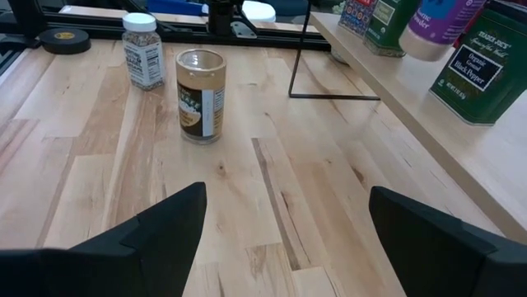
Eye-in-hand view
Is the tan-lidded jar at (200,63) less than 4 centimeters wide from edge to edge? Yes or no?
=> No.
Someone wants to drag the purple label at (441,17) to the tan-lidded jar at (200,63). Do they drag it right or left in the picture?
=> left
